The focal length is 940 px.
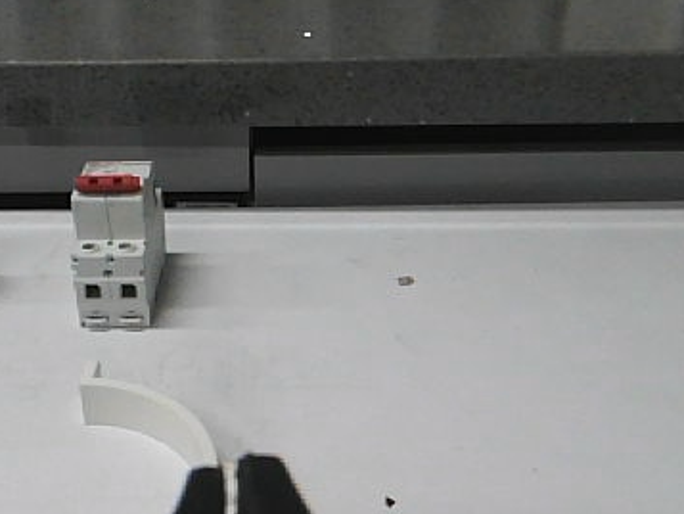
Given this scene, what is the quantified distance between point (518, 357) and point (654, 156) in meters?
0.19

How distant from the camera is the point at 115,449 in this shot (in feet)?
1.26

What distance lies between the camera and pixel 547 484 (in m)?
0.38

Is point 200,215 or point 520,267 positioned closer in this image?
point 520,267

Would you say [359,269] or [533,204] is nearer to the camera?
[359,269]

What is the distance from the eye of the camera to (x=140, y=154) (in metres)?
0.56

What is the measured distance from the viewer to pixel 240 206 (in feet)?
1.93

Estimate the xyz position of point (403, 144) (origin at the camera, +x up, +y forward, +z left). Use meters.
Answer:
(0.067, 0.574, -0.036)

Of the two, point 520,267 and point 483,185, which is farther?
point 483,185

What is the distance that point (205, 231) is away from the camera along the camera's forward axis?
1.824ft

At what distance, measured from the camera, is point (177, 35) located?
1.869 ft

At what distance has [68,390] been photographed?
418 millimetres

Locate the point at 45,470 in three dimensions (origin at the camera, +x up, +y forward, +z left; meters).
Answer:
(-0.087, 0.370, 0.120)

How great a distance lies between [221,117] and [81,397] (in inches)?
8.10

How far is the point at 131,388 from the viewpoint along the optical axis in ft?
1.27

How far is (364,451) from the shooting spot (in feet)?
1.27

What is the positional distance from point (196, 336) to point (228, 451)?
0.09 m

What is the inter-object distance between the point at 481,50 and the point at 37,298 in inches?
10.94

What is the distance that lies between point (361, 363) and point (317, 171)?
167 millimetres

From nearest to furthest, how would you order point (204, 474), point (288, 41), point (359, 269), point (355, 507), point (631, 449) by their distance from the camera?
1. point (204, 474)
2. point (355, 507)
3. point (631, 449)
4. point (359, 269)
5. point (288, 41)

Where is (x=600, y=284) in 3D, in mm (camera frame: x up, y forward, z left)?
(-15, 511, -132)

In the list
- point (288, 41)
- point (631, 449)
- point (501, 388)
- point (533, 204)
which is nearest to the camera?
point (631, 449)

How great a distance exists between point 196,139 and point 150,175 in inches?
3.95
